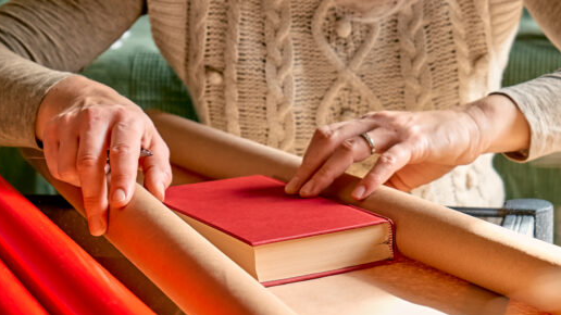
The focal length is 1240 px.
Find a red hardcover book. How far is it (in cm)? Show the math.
Position in the image: (282, 229)
Edges: (164, 201), (393, 253)
Size in the image = sqrt((393 - 164)^2 + (253 - 201)^2) = 235 px
Real size ≈ 19.0 cm
Depth = focal length * real size / size in the image = 1240 * 19.0 / 235 = 100.3 cm
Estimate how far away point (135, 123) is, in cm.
113.4
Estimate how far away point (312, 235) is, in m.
0.973
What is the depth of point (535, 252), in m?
0.921
